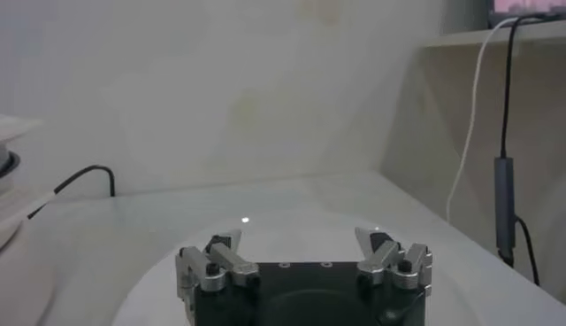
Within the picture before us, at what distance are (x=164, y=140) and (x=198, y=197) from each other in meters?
0.125

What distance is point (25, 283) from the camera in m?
0.266

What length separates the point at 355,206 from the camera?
48.5 centimetres

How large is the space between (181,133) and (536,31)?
55.0cm

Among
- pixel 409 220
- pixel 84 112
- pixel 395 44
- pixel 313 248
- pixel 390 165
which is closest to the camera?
pixel 313 248

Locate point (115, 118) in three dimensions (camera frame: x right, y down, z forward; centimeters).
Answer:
(-30.0, -8.9, 51.2)

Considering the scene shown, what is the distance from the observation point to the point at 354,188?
55.3 cm

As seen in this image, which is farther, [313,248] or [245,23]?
[245,23]

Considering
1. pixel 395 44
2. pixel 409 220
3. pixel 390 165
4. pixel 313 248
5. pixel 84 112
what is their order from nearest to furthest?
pixel 313 248 < pixel 409 220 < pixel 84 112 < pixel 395 44 < pixel 390 165

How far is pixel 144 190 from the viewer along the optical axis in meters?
0.559

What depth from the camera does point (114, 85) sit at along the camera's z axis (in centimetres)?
49.8

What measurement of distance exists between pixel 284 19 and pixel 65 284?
1.664 ft

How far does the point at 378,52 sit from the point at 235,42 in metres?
0.279

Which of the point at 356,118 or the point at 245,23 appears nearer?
the point at 245,23

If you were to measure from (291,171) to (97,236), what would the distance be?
35.6cm

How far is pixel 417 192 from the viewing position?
0.695 meters

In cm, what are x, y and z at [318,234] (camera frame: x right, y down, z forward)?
(4.5, 8.8, 39.2)

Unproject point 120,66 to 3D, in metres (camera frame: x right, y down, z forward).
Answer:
(-0.280, -0.172, 0.491)

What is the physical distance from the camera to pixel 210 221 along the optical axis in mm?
452

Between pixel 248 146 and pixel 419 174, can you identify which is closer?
pixel 248 146

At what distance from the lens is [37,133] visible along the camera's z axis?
494 millimetres

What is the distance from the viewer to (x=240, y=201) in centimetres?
51.6

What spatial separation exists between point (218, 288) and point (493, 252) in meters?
0.887
